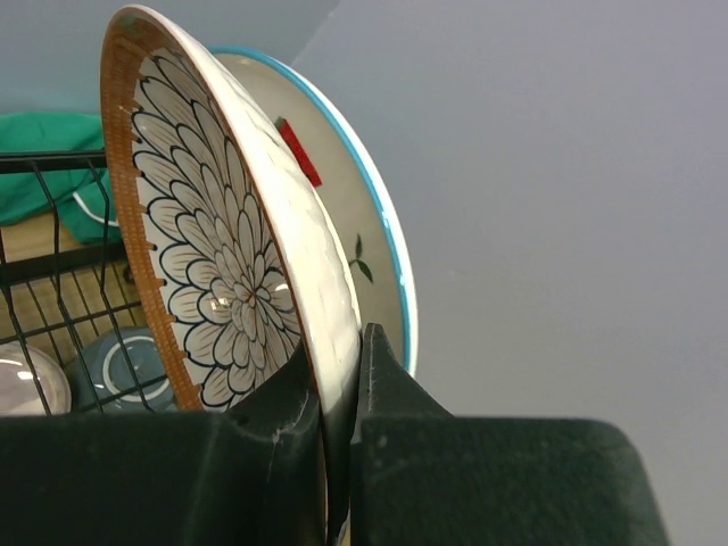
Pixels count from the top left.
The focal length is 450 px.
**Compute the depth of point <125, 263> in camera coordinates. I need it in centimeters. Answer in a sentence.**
Along the camera's viewing axis, point <125, 263> is 46.0 centimeters out.

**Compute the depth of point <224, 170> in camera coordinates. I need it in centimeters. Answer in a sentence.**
Along the camera's viewing axis, point <224, 170> is 18.5 centimeters out.

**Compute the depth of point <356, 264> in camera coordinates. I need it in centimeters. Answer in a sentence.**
Along the camera's viewing axis, point <356, 264> is 17.6 centimeters out.

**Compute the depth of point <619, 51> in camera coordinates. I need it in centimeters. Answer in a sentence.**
Along the camera's viewing axis, point <619, 51> is 33.7 centimeters out.

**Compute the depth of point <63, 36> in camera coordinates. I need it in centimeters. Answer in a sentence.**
Along the camera's viewing axis, point <63, 36> is 36.0 centimeters out.

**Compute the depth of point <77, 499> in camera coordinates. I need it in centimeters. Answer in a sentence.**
Along the camera's viewing axis, point <77, 499> is 3.1 centimeters out.

